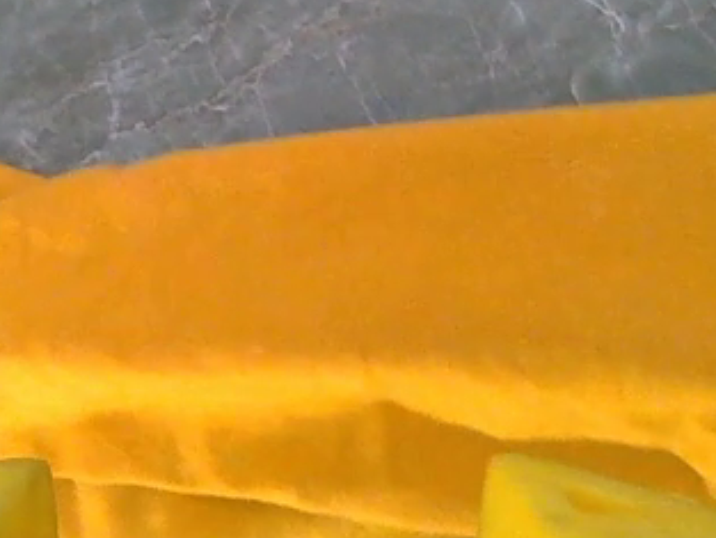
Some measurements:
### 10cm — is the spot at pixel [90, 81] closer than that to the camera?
no

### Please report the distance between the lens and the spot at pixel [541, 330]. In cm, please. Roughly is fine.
Maybe 16cm.

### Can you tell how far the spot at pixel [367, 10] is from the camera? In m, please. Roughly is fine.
I'd say 0.20m.

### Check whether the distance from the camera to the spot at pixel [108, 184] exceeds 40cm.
no

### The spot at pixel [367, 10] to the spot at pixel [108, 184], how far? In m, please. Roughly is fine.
It's about 0.07m.

